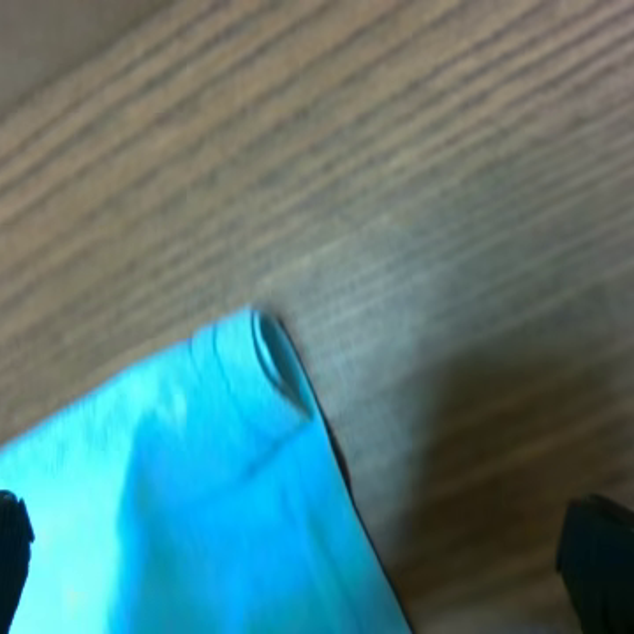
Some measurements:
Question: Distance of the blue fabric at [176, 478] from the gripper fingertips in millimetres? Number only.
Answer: 47

